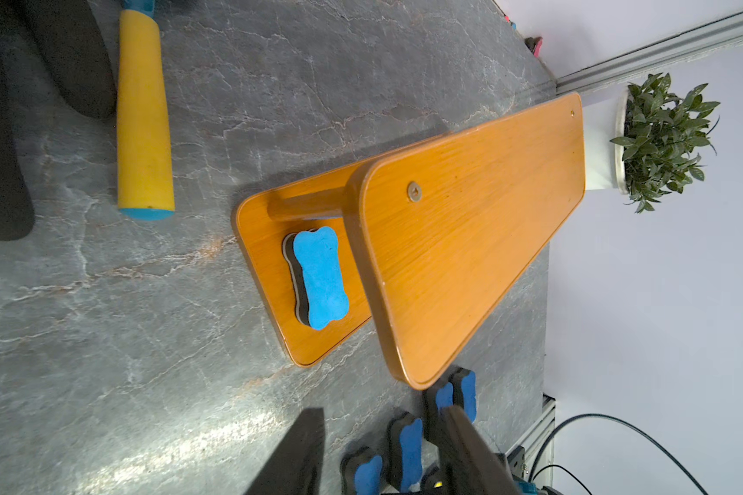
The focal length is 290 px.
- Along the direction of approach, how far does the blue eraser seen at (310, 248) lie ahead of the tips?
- 13.3 cm
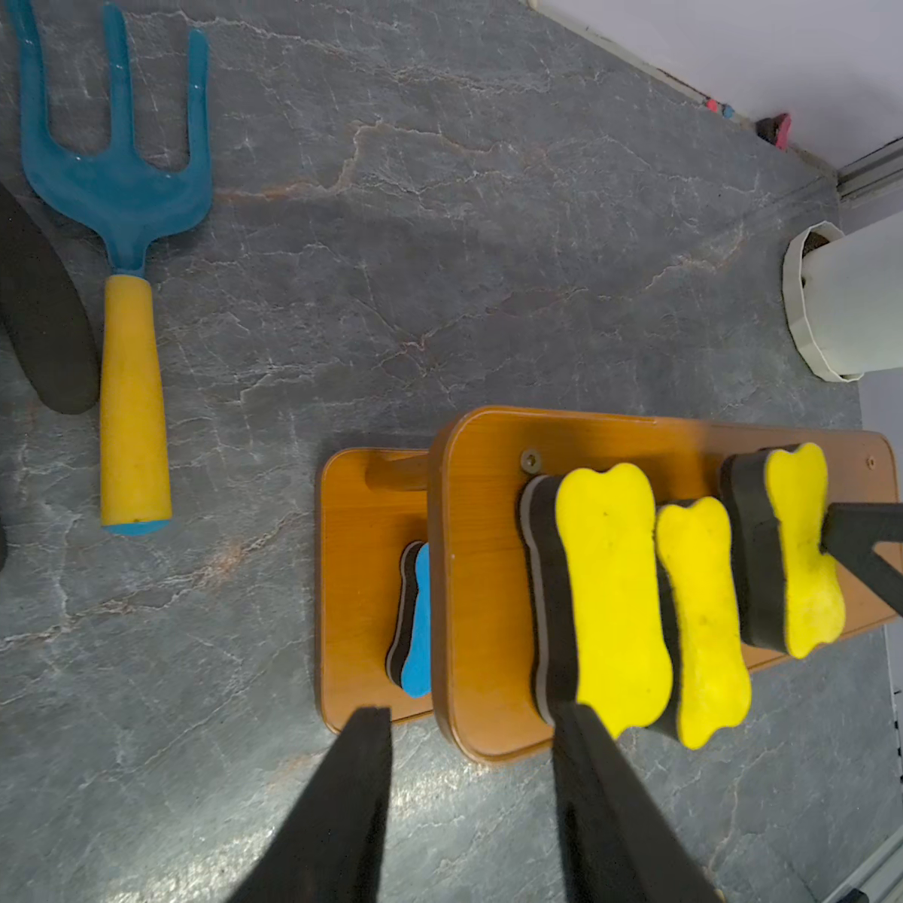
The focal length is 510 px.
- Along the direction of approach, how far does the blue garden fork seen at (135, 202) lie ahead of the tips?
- 18.3 cm
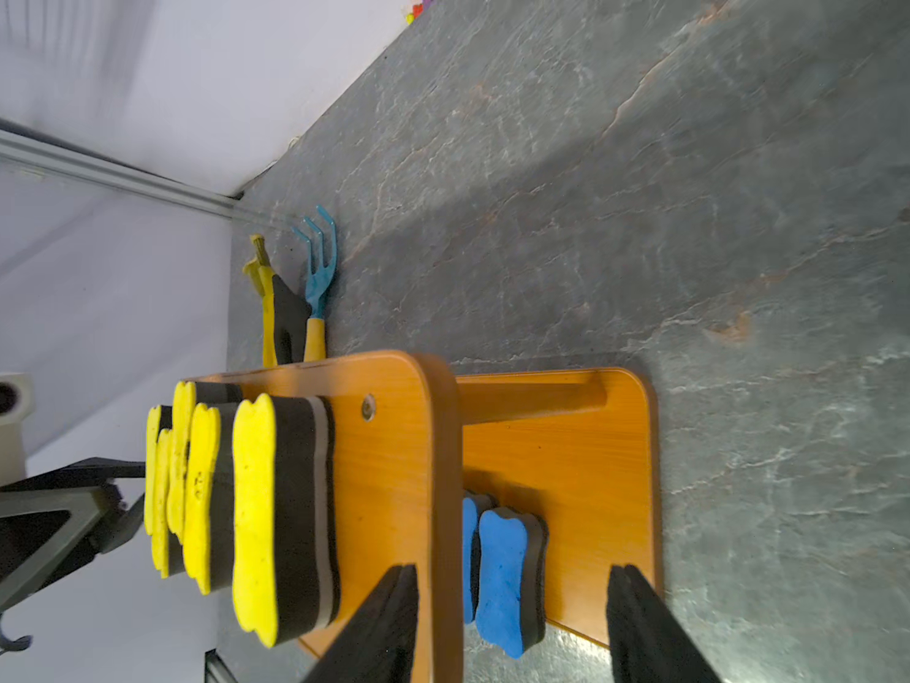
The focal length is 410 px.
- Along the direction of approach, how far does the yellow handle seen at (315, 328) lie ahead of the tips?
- 35.5 cm
